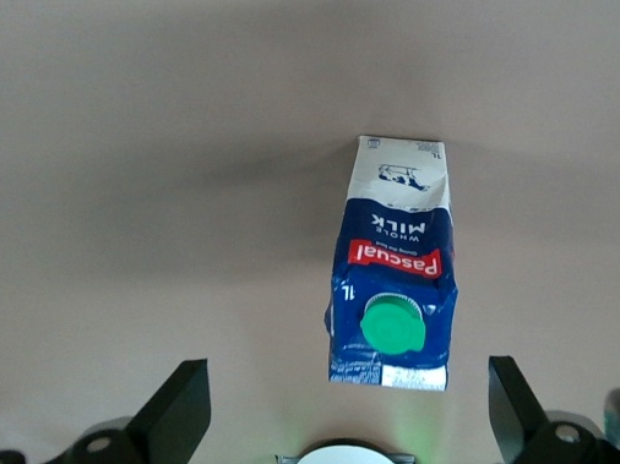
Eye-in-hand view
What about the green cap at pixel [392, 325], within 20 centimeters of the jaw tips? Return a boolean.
True
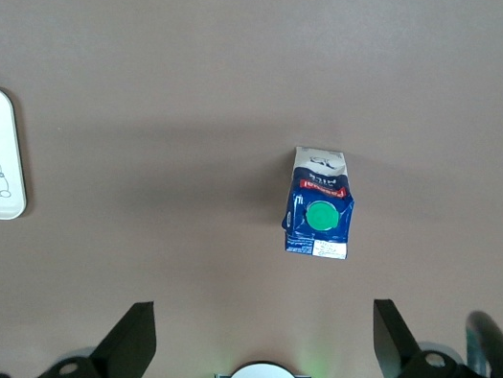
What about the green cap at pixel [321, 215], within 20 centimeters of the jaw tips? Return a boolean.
False
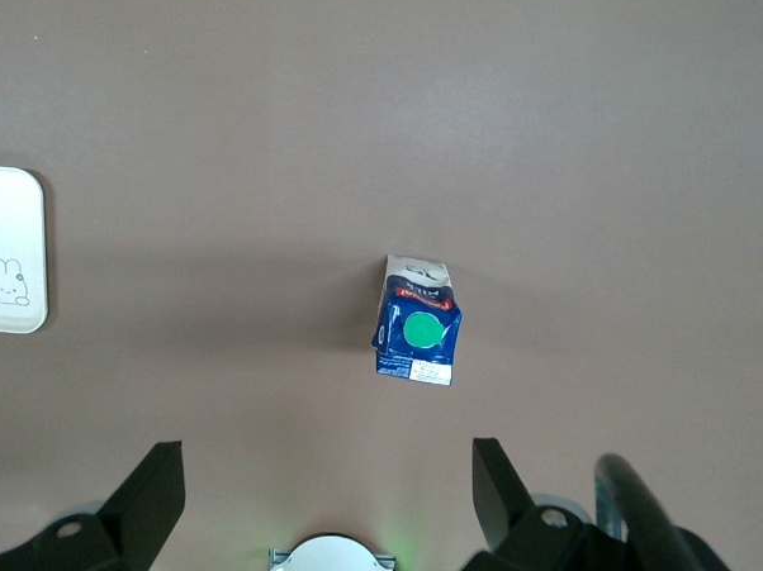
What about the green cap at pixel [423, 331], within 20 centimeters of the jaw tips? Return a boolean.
False
